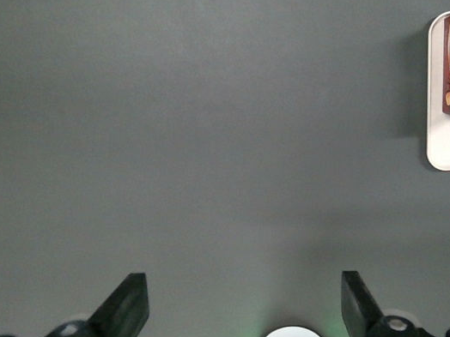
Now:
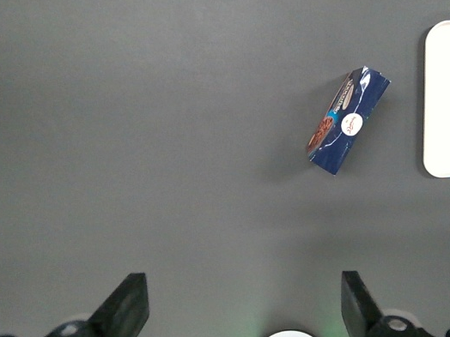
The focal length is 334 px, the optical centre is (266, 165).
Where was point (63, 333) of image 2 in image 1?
on the gripper
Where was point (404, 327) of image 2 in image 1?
on the gripper
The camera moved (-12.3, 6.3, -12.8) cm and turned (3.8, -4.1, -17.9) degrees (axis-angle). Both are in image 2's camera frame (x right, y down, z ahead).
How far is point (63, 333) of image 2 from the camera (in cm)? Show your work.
Match in image 1: it moves with the camera, so can't triangulate
Depth by eye ≈ 10.3 cm
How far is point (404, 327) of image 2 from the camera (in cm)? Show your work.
Match in image 1: it moves with the camera, so can't triangulate
Depth by eye ≈ 10.1 cm
